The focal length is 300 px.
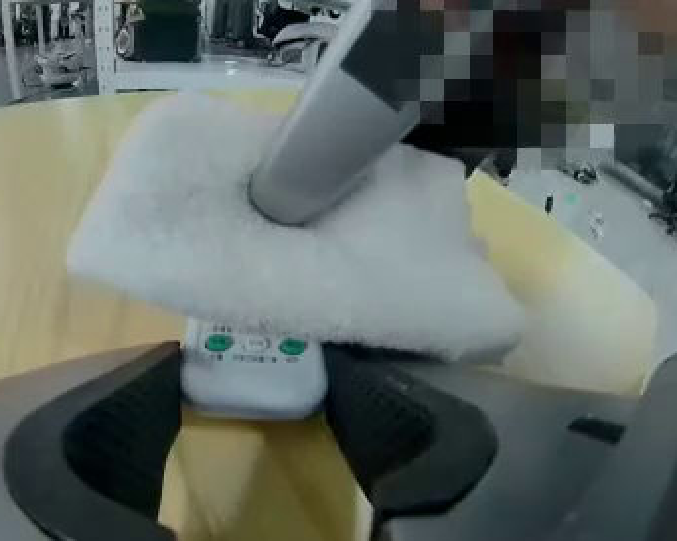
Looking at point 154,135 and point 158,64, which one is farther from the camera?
point 158,64

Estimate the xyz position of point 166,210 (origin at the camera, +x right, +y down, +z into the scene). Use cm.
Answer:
(-6.5, -2.1, 9.9)

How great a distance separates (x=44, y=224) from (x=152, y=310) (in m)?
0.10

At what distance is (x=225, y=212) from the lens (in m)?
0.11

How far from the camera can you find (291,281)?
0.380 ft

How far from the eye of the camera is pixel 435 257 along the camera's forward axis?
12.7 cm

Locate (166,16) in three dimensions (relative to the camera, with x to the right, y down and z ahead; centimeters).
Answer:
(-56.4, -89.7, 68.6)

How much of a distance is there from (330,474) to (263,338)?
0.05 m

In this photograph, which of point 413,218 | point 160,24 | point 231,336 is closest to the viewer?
point 231,336

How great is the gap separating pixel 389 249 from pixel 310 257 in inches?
1.24

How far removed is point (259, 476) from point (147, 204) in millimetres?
104

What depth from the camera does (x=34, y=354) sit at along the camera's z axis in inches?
3.17

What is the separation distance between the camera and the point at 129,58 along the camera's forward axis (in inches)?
28.77

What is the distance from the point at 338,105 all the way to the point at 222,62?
1322 mm

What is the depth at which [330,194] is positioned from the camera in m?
0.10

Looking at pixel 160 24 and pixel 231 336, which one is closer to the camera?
pixel 231 336

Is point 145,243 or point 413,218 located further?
point 413,218

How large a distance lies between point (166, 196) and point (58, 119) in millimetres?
323

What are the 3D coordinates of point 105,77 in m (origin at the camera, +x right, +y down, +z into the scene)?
(-0.650, -0.543, 0.558)

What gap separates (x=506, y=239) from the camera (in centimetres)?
24.0

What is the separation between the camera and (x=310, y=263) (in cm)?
11.6

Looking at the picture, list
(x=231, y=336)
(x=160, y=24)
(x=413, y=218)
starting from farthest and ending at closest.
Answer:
(x=160, y=24), (x=413, y=218), (x=231, y=336)

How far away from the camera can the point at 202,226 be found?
0.10 meters
